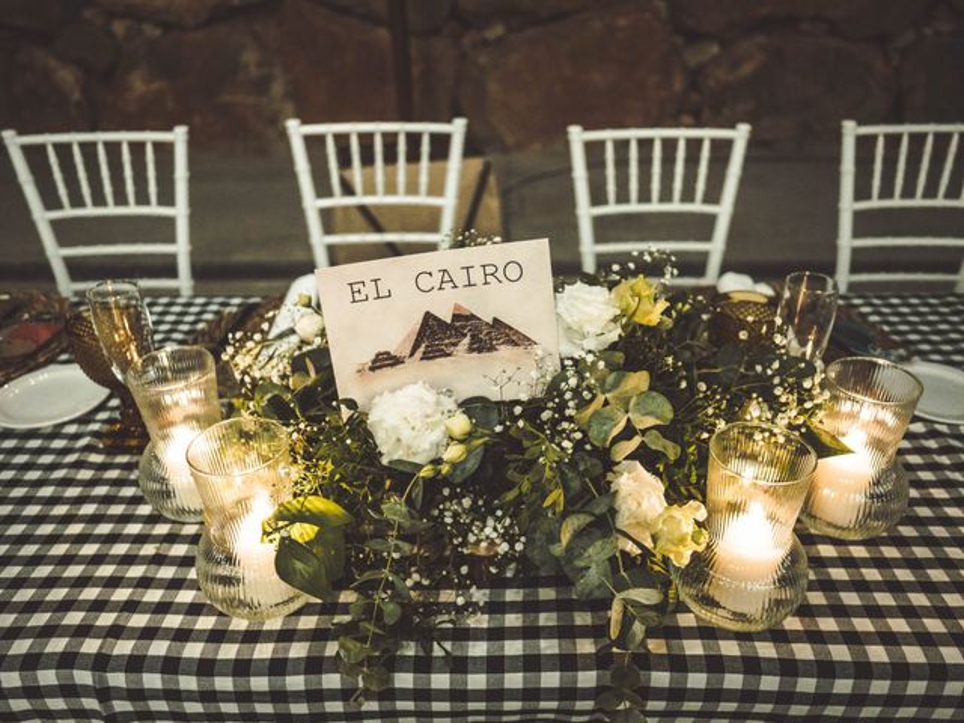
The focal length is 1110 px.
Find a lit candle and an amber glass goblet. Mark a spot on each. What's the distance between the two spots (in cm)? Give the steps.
Lit candle: pixel (258, 556), depth ≈ 95.2 cm
Amber glass goblet: pixel (107, 378), depth ≈ 116.8 cm
Offset in the image plane ≈ 25.1 cm
Depth offset = 116.8 − 95.2 = 21.6 cm
Distance = √(offset in the image plane² + depth offset²) = √(25.1² + 21.6²) = 33.1 cm
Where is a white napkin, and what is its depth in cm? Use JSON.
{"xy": [741, 283], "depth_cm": 132.5}
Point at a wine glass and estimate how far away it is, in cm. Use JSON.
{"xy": [121, 323], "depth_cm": 112.2}
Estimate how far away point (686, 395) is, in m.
1.02
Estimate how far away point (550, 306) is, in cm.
101.0
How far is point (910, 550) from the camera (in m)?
1.03
